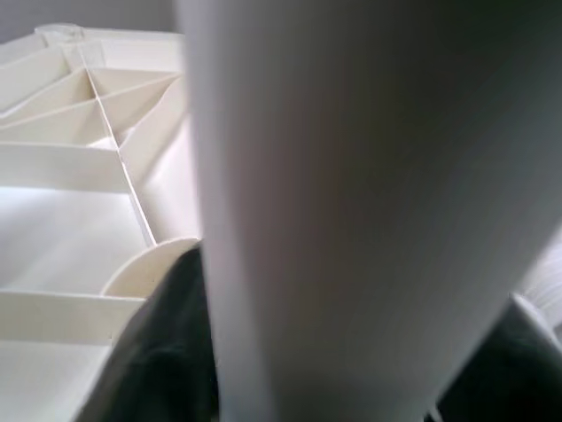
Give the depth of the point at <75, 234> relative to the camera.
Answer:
~23 cm
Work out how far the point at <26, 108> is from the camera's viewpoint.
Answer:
~36 cm
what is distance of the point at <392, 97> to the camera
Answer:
~4 cm
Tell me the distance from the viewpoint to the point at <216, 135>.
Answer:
~5 cm
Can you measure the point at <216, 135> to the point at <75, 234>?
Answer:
~21 cm
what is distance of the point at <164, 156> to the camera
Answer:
~32 cm
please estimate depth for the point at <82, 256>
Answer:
~21 cm
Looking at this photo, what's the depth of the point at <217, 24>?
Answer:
~4 cm
